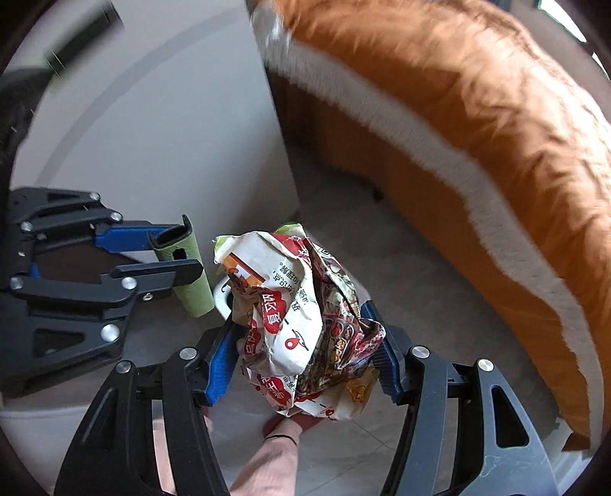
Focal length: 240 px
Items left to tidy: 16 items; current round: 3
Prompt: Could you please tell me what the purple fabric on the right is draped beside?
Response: The fabric on the right is actually orange with a pale band, and it hangs beside the grey floor.

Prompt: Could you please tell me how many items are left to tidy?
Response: There are 16 items left to tidy.

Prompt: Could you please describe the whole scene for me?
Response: A black gripper with blue parts holds a crumpled, colourful food wrapper above a grey floor, and a person's bare lower leg and foot can be seen below it. Another black gripper on the left holds a green, curved object. Orange fabric with a pale band drapes along the right side, and a plain pale surface is at the upper left.

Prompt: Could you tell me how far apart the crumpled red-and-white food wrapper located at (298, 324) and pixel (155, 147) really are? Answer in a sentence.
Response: The 3D distance between the crumpled red-and-white food wrapper located at (298, 324) and pixel (155, 147) comes to 274 millimetres.

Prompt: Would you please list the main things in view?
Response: I can see black and blue grippers, a crumpled wrapper, a green curved object, orange fabric, a grey floor, a pale surface and part of a person's leg.

